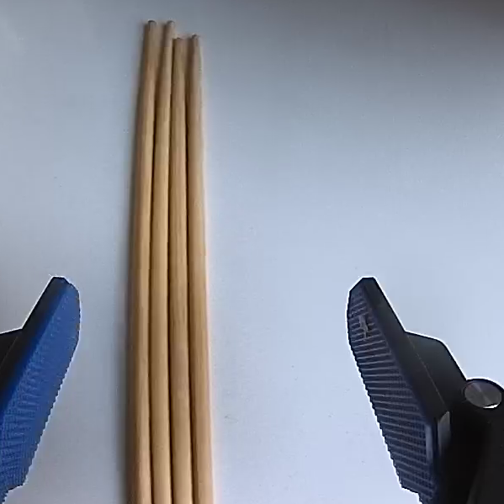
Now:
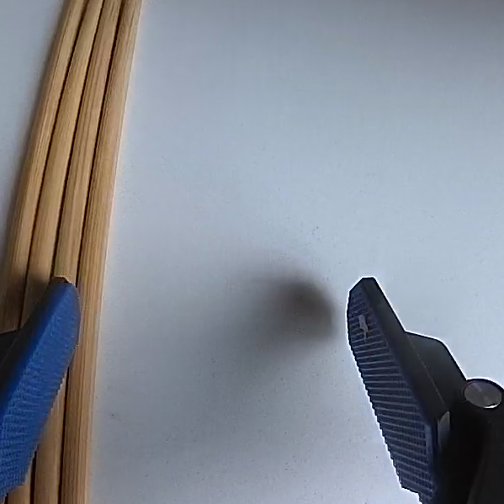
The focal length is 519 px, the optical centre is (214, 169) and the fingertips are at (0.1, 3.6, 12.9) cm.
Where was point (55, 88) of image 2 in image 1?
[146, 178]
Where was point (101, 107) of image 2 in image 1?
[186, 190]
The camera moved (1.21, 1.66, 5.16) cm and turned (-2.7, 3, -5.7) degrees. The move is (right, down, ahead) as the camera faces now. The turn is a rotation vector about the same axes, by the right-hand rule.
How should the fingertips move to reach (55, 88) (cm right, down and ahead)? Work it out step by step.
Same point in image 1: (146, 178)
Lens distortion: too large to triangulate
Depth: about 16.0 cm
Right of the camera: about -5.1 cm
Down from the camera: about -2.6 cm
Offset = (right, down, depth) - fingertips = (-5.1, -2.6, 16.0) - (0.1, 3.6, 12.9) = (-5.2, -6.2, 3.1) cm
Between the fingers? no
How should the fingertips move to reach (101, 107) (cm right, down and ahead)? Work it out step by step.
Same point in image 1: (186, 190)
Lens distortion: small
Corrected for the turn = (186, 190) rotated by (2.7, -3, 5.7) degrees = (158, 161)
Disparity in x = 158 - 101 = 57 px
Pixels from centre = 158 - 214 = -56 px
Depth = (focal length * move right - pixels from centre * move ahead) / disparity = (519 * 1.21 - (-56) * 5.16) / 57 = (627.99 - (-288.96)) / 57 = 916.95 / 57 = 16.1 cm
Right of the camera = (x - centre x) * depth / focal length = (101 - 214) * 16.1 / 519 = -3.5 cm
Down from the camera = (y - centre y) * depth / focal length = (107 - 169) * 16.1 / 519 = -1.9 cm
Offset = (right, down, depth) - fingertips = (-3.5, -1.9, 16.1) - (0.1, 3.6, 12.9) = (-3.6, -5.5, 3.2) cm
Between the fingers? no
